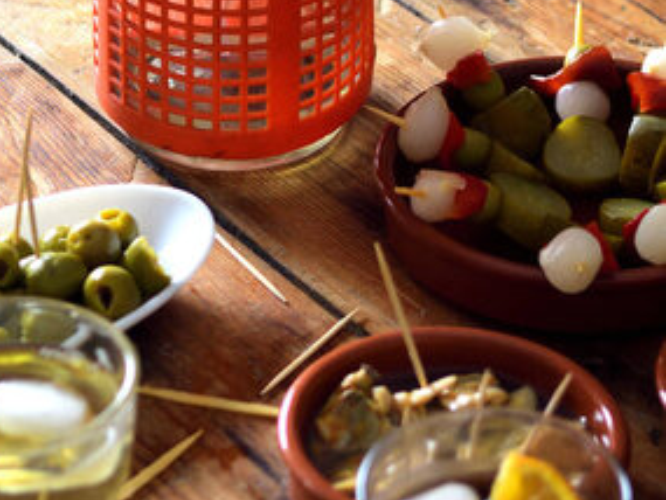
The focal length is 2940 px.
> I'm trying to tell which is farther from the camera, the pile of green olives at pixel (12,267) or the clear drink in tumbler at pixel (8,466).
the pile of green olives
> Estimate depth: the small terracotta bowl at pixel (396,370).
944 mm
